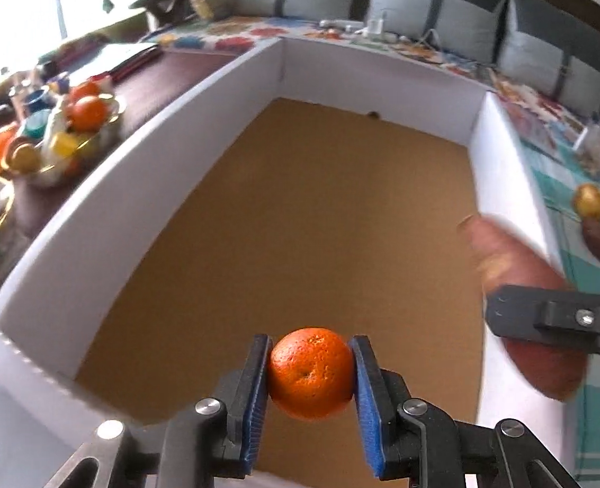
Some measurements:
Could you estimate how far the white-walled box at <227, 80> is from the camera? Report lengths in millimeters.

The depth is 294 millimeters.

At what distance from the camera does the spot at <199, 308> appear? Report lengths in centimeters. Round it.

It's 23 centimeters away.

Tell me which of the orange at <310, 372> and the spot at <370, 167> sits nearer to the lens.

The orange at <310, 372>, I think.

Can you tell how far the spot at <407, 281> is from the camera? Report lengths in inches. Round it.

10 inches from the camera.

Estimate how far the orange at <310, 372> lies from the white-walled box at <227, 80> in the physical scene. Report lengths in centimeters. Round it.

Straight line: 29 centimeters.

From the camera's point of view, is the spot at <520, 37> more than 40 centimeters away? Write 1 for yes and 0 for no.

1

